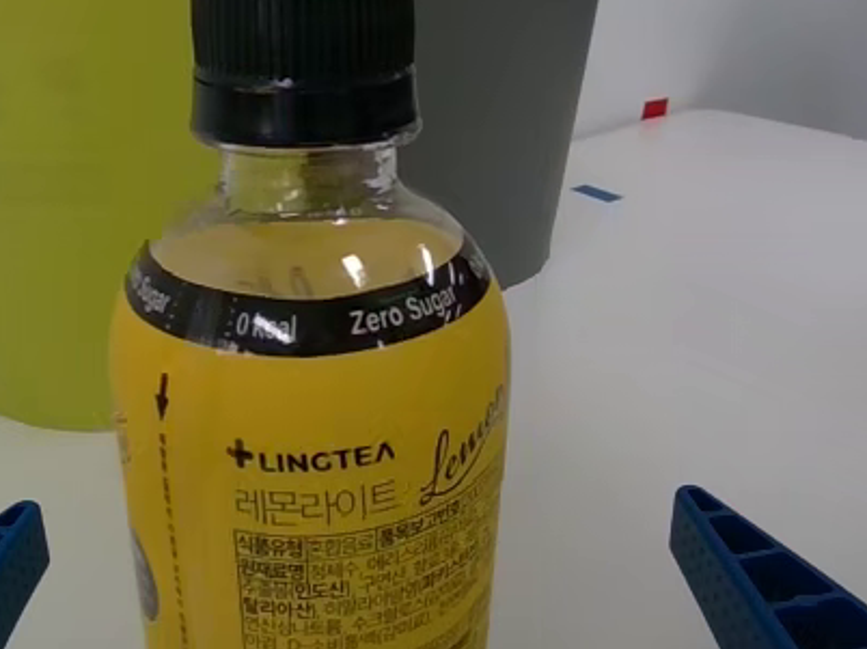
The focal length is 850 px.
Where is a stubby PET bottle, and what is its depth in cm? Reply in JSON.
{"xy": [313, 533], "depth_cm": 11.2}
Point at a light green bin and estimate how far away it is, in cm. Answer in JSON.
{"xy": [54, 123], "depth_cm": 30.3}
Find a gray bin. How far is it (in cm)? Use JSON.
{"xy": [486, 50], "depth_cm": 42.5}
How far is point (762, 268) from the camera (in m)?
0.523
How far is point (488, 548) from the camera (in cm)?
13.7
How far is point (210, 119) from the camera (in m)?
0.109
